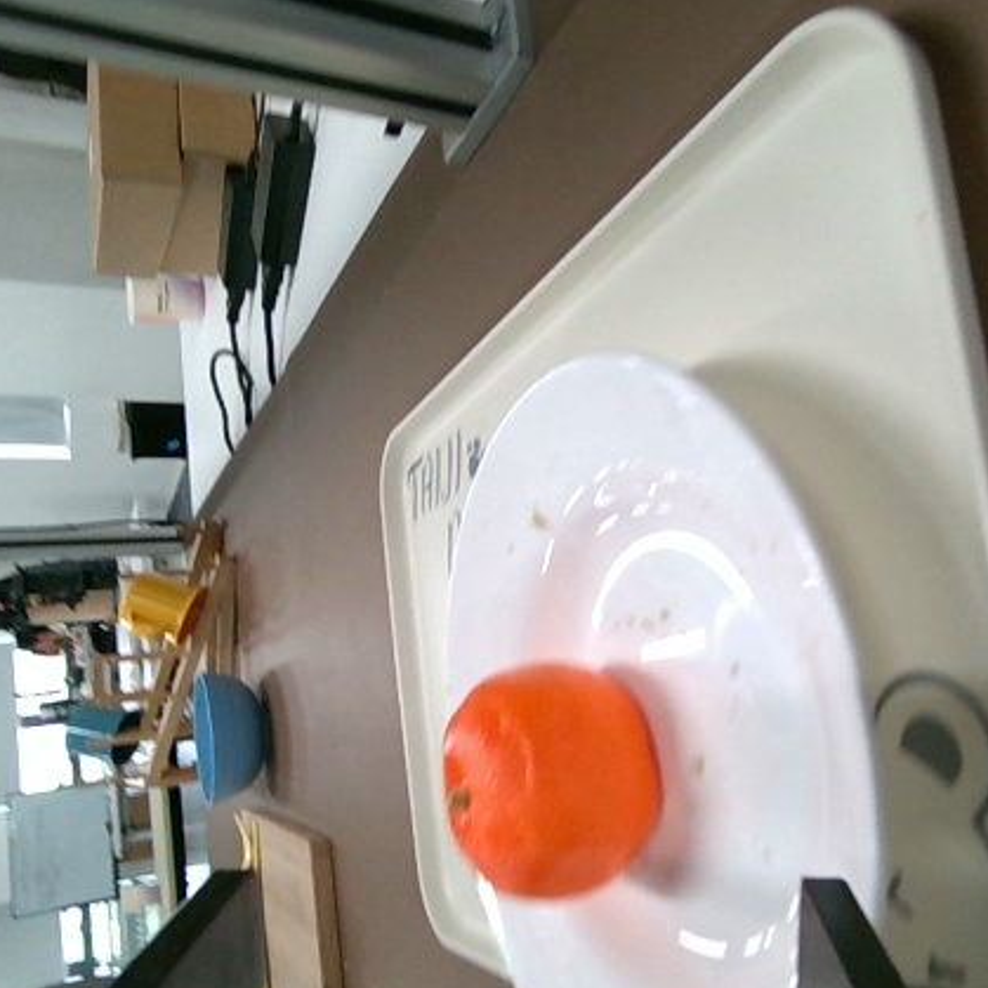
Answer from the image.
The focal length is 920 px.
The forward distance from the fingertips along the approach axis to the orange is 10.5 centimetres.
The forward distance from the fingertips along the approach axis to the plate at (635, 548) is 13.5 centimetres.
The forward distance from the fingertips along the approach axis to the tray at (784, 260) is 9.1 centimetres.
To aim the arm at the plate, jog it 2.4 centimetres right and 5.0 centimetres up.
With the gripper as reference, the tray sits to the right.
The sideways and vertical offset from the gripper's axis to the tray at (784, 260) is 6.1 centimetres right and 13.0 centimetres up.
